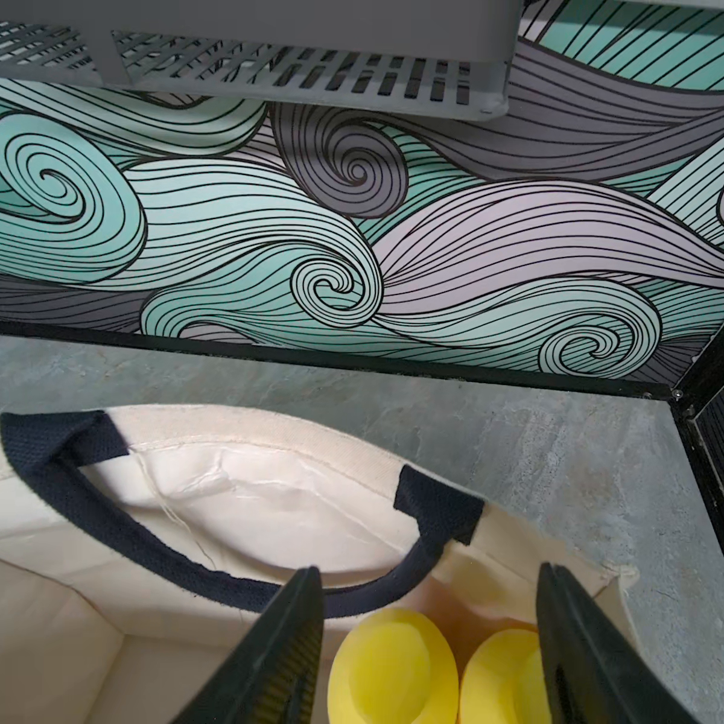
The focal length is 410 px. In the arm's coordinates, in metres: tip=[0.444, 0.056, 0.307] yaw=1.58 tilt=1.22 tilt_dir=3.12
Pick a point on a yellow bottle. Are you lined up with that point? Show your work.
Yellow bottle: pixel (393, 670)
Spot straight below the gripper: (408, 658)
Gap right in the picture ≈ -0.005 m
Gap up in the picture ≈ -0.003 m
Picture right, in the arm's axes = (cos(yaw), sin(yaw)) = (cos(1.58), sin(1.58)) = (-0.009, 1.000)
Picture up, in the arm's axes = (-sin(yaw), cos(yaw)) = (-1.000, -0.009)
Move = gap right × picture right + gap up × picture up = -0.005 × (-0.009, 1.000) + (-0.003) × (-1.000, -0.009) = (0.003, -0.005) m
Target = tip + move = (0.444, 0.056) + (0.003, -0.005) = (0.447, 0.051) m
Distance to move = √(0.003² + (-0.005)²) = 0.006 m
Lined up (within 0.02 m)? 0.006 < 0.02, so yes
